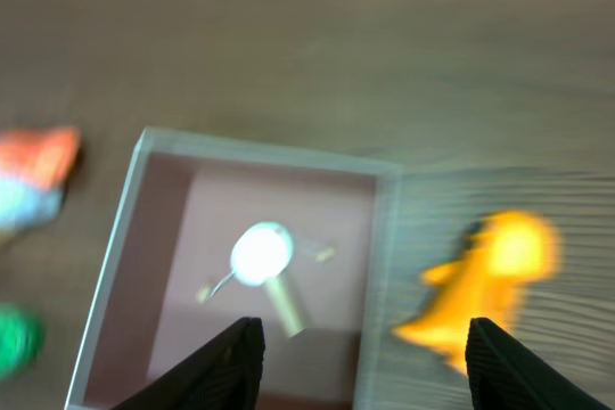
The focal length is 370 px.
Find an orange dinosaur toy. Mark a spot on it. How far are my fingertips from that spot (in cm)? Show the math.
Where the fingertips would meet: at (357, 339), depth ≈ 9.5 cm
Orange dinosaur toy: at (509, 260), depth ≈ 28.7 cm
Forward = object depth − fingertip depth = 28.7 − 9.5 = 19.2 cm
Right of the fingertips ≈ 11.9 cm
Down from the fingertips ≈ 0.9 cm
Straight-line distance = √(forward² + right² + down²) = √(19.2² + 11.9² + 0.9²) = 22.6 cm
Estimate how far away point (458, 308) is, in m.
0.28
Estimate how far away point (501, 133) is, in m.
0.37
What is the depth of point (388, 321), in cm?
33.2
